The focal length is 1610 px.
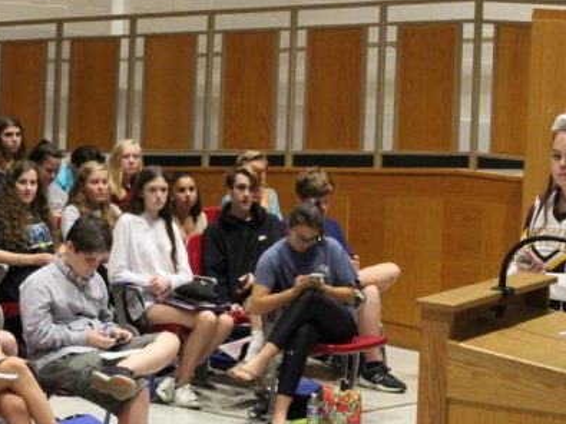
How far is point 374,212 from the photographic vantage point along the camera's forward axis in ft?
32.5

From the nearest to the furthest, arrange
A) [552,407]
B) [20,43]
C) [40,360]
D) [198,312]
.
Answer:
[552,407] → [40,360] → [198,312] → [20,43]

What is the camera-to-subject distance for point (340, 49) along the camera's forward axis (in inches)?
403

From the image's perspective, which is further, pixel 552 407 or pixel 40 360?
pixel 40 360

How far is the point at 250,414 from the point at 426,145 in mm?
2734

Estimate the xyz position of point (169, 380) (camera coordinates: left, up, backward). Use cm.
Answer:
(56, -83, -799)

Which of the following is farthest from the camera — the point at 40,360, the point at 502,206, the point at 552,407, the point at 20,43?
the point at 20,43

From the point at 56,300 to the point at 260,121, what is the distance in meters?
3.99

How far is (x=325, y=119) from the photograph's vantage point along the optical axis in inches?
405

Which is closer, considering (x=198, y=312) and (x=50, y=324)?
(x=50, y=324)

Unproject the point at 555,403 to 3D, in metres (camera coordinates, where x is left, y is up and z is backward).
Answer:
(-0.65, -0.46, -3.91)

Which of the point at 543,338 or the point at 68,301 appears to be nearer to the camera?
the point at 543,338

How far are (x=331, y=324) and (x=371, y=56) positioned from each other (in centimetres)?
372

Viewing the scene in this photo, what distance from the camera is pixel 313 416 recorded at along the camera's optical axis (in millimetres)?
7640

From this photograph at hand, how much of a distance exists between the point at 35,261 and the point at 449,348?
13.8 feet

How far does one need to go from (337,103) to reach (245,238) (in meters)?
2.08

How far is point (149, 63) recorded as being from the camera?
11.0 meters

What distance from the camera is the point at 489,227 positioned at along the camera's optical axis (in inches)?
372

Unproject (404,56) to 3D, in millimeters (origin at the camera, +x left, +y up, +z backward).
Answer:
(-756, 966, -10007)

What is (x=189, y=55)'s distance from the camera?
10.8 metres

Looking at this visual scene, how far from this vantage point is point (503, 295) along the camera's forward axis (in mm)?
4277

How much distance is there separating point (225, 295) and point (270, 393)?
0.63m

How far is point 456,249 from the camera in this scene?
9.58 metres
